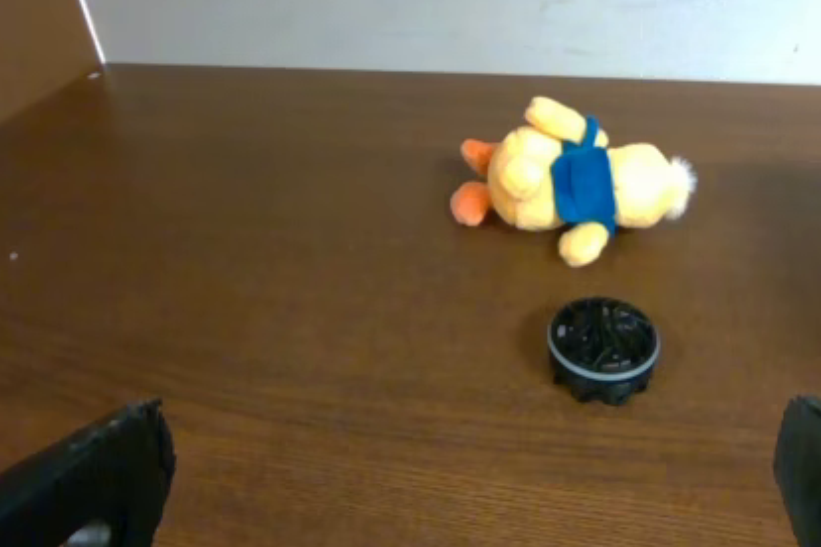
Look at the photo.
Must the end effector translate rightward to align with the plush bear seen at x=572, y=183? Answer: yes
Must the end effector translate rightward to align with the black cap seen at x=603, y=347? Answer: yes
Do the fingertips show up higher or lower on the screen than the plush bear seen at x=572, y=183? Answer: lower
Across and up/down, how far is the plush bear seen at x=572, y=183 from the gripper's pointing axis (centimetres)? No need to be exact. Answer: right 5, down 8
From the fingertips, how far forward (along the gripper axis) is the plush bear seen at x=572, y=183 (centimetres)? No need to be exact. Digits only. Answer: 27
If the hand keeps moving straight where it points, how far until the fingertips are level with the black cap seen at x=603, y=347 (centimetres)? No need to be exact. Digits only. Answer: 17
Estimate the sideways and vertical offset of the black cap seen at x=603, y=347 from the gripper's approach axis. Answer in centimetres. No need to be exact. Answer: right 6, down 12
